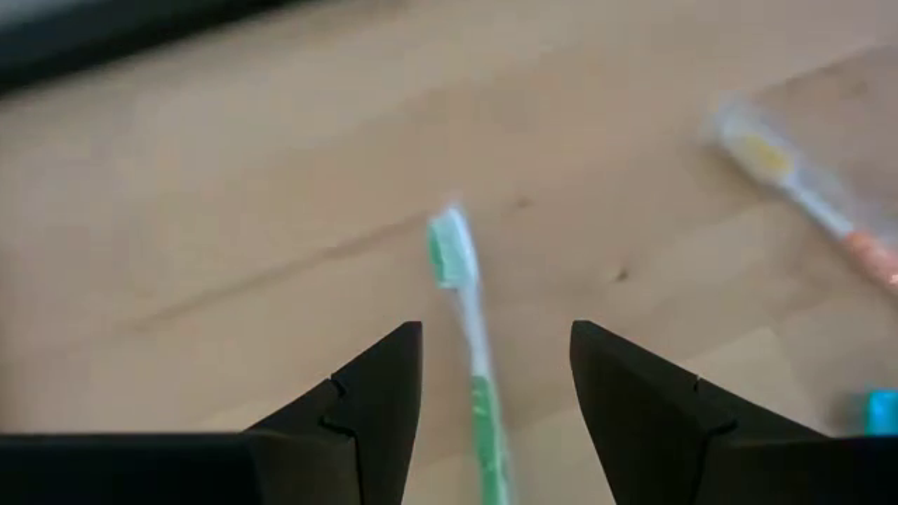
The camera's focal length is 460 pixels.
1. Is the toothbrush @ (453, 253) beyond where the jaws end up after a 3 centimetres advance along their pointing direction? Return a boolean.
true
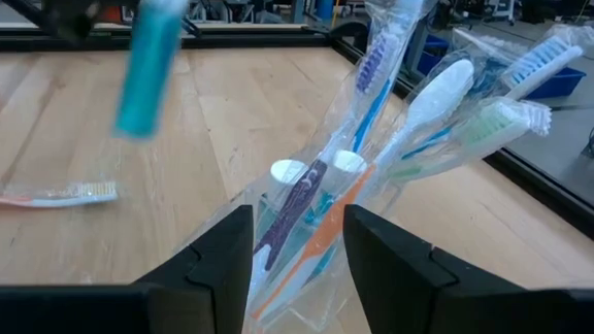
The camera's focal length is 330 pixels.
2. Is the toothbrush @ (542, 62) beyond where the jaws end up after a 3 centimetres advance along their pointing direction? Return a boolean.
true
